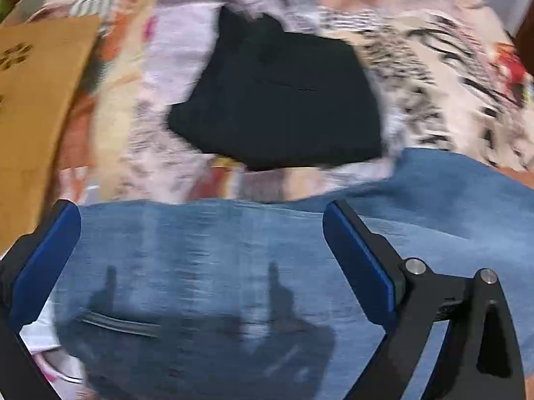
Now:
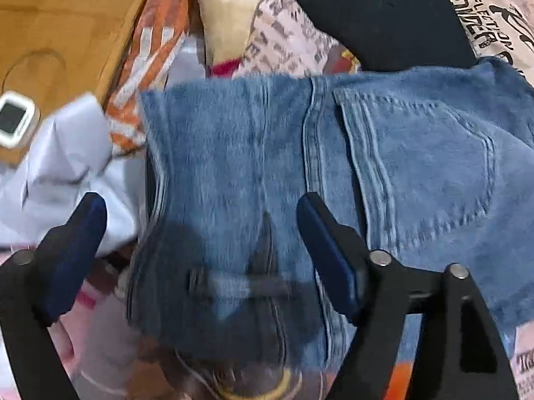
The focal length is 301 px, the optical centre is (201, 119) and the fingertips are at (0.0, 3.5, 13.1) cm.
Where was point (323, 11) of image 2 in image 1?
[194, 129]
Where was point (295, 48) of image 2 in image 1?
[154, 184]
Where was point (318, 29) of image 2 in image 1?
[192, 148]
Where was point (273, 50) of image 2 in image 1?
[136, 190]
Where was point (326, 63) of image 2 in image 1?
[192, 185]
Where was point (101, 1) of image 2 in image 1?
[25, 153]
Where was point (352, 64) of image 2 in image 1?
[231, 169]
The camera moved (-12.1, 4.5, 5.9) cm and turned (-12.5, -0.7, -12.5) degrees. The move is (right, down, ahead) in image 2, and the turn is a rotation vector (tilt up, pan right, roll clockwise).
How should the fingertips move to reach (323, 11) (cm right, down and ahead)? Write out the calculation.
In image 1: (194, 129)
Lens distortion: too large to triangulate
Depth by eye ≈ 26.9 cm
Right of the camera ≈ 12.2 cm
Down from the camera ≈ -10.8 cm
From the fingertips = (right, down, depth) - fingertips = (12.2, -10.8, 26.9) - (0.0, 3.5, 13.1) = (12.2, -14.3, 13.8) cm
Is that point where the fingertips would close? no
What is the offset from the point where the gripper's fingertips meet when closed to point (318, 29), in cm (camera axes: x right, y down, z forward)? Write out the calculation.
In image 1: (192, 148)
Lens distortion: too large to triangulate
Depth by eye ≈ 27.0 cm
Right of the camera ≈ 11.5 cm
Down from the camera ≈ -8.9 cm
From the fingertips = (right, down, depth) - fingertips = (11.5, -8.9, 27.0) - (0.0, 3.5, 13.1) = (11.5, -12.4, 13.9) cm
Is that point where the fingertips would close? no
